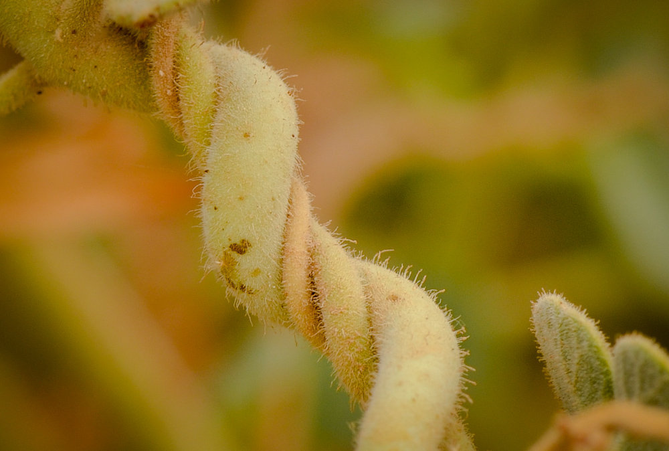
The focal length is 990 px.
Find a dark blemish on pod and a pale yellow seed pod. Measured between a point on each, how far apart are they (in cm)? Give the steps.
Dark blemish on pod: at (233, 273), depth ≈ 6.0 cm
Pale yellow seed pod: at (249, 178), depth ≈ 6.0 cm
Gap in the image plane ≈ 0.6 cm
Depth gap = 6.0 - 6.0 = 0.0 cm
Distance = sqrt(gap in the image plane^2 + depth gap^2) = sqrt(0.6^2 + 0.0^2) = 0.6 cm
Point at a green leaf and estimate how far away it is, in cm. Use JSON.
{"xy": [572, 353], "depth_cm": 5.9}
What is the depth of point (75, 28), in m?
0.064
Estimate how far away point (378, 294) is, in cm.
6.1
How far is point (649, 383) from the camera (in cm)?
5.3
